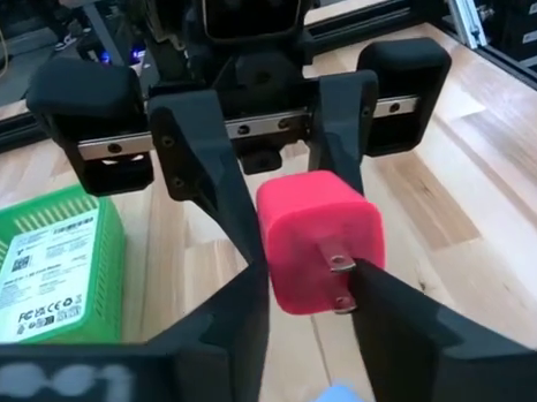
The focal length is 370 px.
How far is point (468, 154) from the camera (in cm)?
32.7
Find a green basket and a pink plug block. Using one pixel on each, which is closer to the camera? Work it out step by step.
Green basket: at (65, 203), depth: about 32.6 cm
Pink plug block: at (320, 222), depth: about 10.3 cm
Compare the depths: 10.3 < 32.6
Closer to the camera: pink plug block
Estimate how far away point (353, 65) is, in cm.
49.2
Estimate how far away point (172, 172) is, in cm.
17.4
